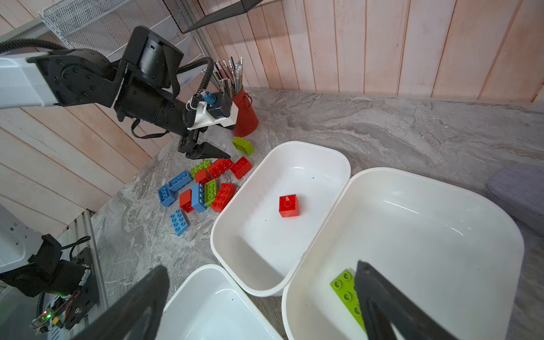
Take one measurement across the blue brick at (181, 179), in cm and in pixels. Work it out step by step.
Actual size ≈ 6.6 cm
Edge pixels: (169, 188), (189, 174)
Size in pixels = √((189 - 169)² + (188 - 174)²) = 24 px
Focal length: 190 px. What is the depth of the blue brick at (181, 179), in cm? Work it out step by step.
Depth = focal length × actual size / size in pixels = 190 × 6.6 / 24 = 52.2 cm
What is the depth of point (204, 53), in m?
0.74
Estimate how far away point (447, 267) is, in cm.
23.3
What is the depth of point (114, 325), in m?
0.06
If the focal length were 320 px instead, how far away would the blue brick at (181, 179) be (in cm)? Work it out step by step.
Depth = focal length × actual size / size in pixels = 320 × 6.6 / 24 = 88.0 cm
